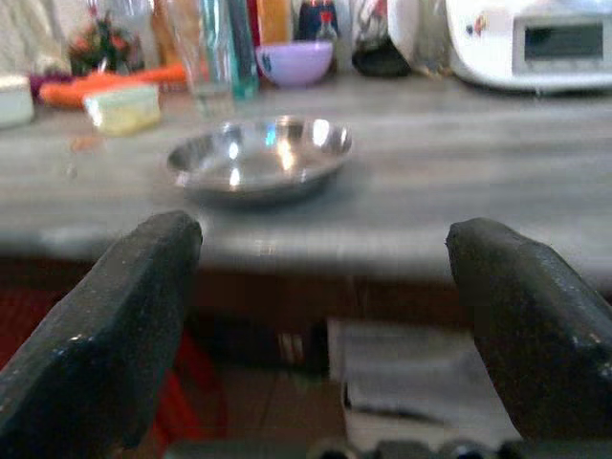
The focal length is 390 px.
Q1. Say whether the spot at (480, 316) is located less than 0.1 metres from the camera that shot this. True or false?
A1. True.

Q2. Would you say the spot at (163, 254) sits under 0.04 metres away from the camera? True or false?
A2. False.

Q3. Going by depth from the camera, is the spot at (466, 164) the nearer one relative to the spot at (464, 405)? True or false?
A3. True.

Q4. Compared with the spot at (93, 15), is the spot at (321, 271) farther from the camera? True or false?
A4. False.

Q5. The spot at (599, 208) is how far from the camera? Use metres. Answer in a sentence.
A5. The distance between the lens and the spot at (599, 208) is 0.235 metres.

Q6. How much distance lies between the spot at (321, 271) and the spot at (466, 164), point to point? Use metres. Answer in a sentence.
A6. The estimated distance from the spot at (466, 164) to the spot at (321, 271) is 0.165 metres.

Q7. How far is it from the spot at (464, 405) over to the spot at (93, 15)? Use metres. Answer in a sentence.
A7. As the crow flies, the spot at (464, 405) to the spot at (93, 15) is 1.051 metres.

